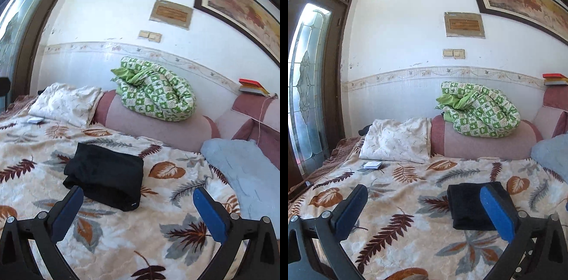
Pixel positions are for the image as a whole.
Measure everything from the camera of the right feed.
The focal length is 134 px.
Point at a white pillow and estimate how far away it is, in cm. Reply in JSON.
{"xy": [399, 141], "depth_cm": 68.3}
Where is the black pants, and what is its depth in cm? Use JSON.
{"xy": [468, 206], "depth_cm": 30.1}
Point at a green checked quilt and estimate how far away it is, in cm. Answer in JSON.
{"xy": [479, 113], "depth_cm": 65.7}
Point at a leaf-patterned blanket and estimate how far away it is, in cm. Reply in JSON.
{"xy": [403, 195], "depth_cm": 42.2}
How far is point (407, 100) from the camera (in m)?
1.008
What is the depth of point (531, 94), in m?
0.774
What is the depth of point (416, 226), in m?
0.301
